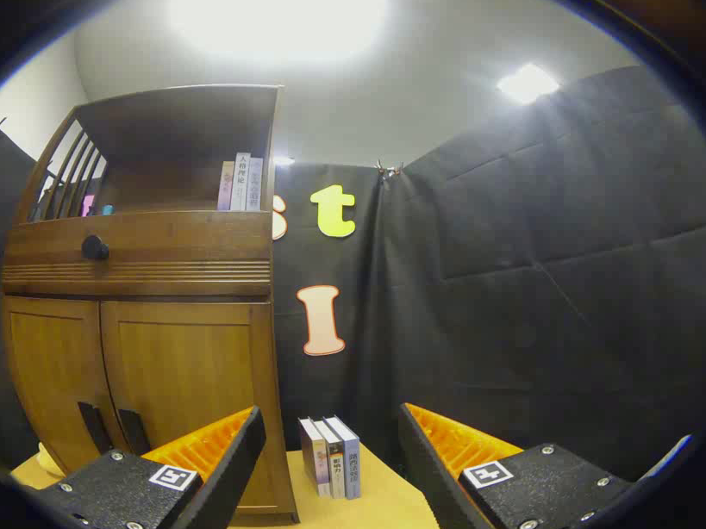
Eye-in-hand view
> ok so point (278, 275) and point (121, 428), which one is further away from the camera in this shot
point (278, 275)
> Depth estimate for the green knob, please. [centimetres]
not in frame
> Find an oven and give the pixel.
no oven in view
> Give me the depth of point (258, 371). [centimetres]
37.7 centimetres
